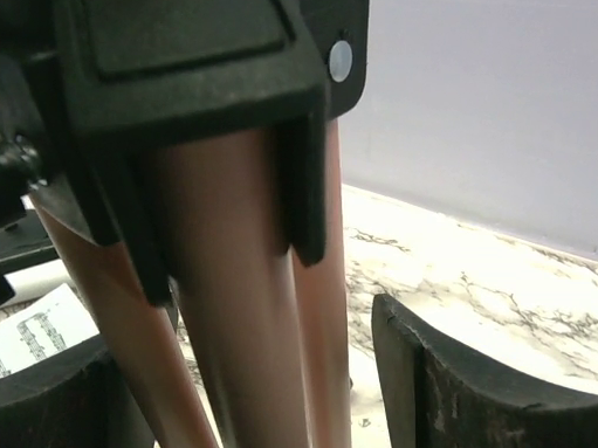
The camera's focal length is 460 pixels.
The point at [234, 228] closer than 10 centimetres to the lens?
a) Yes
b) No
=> a
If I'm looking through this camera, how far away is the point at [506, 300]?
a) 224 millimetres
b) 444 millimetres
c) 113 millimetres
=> b
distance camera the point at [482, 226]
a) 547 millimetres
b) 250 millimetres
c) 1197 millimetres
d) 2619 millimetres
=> a
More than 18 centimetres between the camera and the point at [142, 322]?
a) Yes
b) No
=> b
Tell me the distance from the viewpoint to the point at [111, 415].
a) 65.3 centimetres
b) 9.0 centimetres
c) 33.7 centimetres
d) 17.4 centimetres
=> b
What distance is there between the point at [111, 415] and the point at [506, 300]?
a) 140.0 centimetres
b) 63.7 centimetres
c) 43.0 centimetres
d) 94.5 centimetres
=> c
